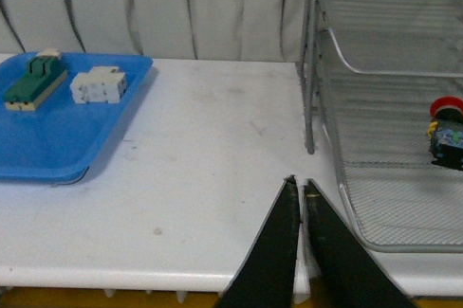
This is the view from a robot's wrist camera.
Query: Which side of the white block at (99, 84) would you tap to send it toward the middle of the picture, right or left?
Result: left
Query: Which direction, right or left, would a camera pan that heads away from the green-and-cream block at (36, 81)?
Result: right
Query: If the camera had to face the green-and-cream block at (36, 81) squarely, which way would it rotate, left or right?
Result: left
